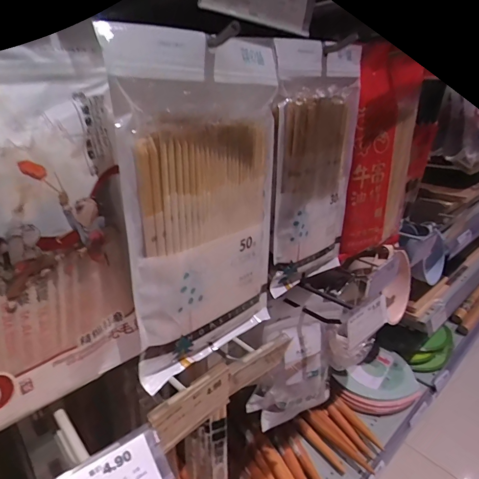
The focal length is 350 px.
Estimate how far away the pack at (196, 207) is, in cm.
32.1
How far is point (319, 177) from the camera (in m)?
0.417
